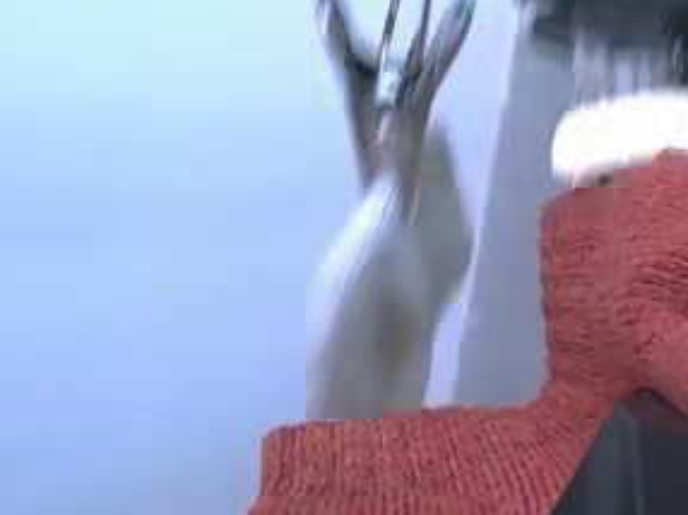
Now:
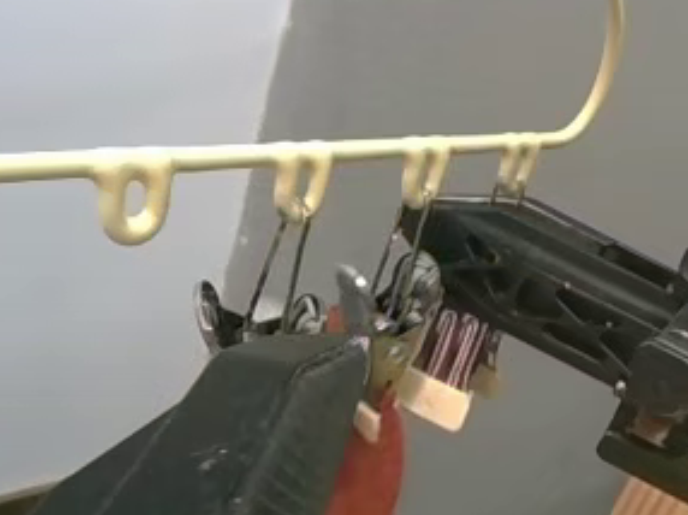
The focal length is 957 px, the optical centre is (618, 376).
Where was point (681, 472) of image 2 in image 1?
moved
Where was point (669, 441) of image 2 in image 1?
moved
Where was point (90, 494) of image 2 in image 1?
on the gripper
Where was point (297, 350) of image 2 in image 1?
on the gripper
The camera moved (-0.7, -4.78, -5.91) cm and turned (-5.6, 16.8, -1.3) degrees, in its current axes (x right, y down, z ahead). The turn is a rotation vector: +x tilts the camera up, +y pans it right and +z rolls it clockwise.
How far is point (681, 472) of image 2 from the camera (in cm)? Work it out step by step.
Match in image 1: it moved, so can't triangulate
Depth ~ 21.7 cm
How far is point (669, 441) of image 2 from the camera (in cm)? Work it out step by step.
Match in image 1: it moved, so can't triangulate
Depth ~ 21.5 cm
